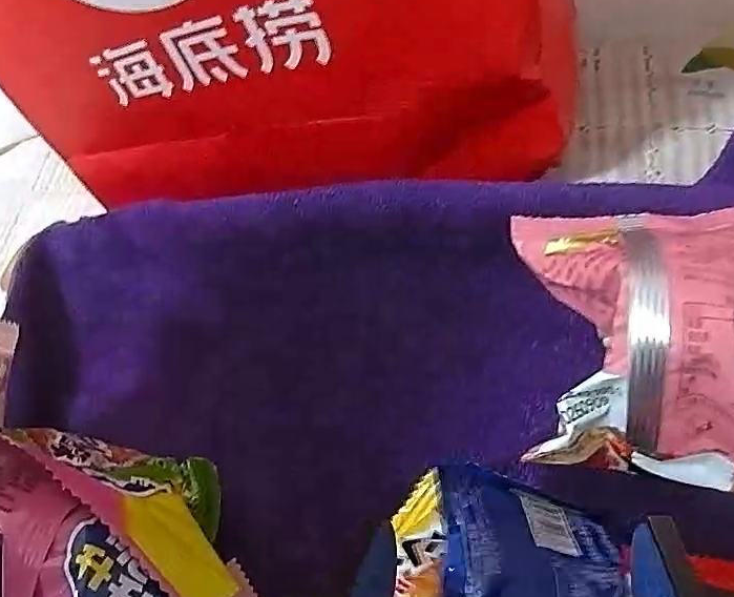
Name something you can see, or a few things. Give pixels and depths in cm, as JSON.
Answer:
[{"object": "pink-and-yellow packet", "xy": [103, 577], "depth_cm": 12.6}, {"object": "pink packet", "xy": [668, 325], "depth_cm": 13.3}, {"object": "towel", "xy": [292, 335], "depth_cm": 23.3}, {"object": "blue snack packet", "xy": [537, 577], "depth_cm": 12.6}]

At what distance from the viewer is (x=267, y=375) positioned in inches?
9.01

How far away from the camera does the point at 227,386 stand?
0.232 metres

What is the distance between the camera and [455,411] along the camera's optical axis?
0.648ft

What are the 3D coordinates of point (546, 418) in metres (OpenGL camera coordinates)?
(0.053, -0.036, -0.186)

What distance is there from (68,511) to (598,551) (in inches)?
5.07

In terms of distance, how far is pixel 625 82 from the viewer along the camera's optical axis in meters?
0.265

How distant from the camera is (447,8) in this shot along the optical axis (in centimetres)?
17.4

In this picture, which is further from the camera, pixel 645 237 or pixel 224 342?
pixel 224 342

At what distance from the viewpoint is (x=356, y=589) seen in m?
0.090

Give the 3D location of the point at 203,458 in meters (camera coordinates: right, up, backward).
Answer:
(-0.056, -0.051, -0.205)

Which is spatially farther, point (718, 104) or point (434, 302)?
point (718, 104)

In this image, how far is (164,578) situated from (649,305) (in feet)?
0.417

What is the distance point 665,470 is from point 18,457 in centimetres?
17.1

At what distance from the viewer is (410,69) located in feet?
0.643

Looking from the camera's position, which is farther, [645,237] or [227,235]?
[227,235]

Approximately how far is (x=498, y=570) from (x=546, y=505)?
3.2 cm

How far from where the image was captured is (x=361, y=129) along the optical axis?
0.728 feet
